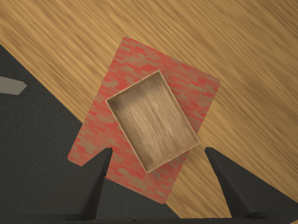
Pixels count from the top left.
The tray at pixel (152, 121) is how far from the camera?
1: 36.9 cm
2: 67.3 cm
1
How long would a straight line from the tray at pixel (152, 121) to the surface at (174, 194) be?
1: 22.9 cm
2: 38.7 cm
1
Estimate the distance that separates the surface at (189, 208) and the surface at (111, 79).
1: 29.0 cm
2: 45.4 cm
2
Is the surface at (50, 144) more in the foreground than the surface at (111, 79)?
1: No
2: Yes
1
Estimate how far from the lens the surface at (240, 115) is.
1: 78.3 cm
2: 37.2 cm
2
Compared with the surface at (174, 194), is the surface at (29, 116) farther from the camera?
1: Yes
2: No
1
What distance separates the surface at (240, 115) from the surface at (189, 118)?
1: 29.0 cm
2: 15.5 cm
2
Could you estimate how far the surface at (189, 118) is from the camera?
1: 37.2 cm
2: 59.1 cm
3: 94.1 cm
1
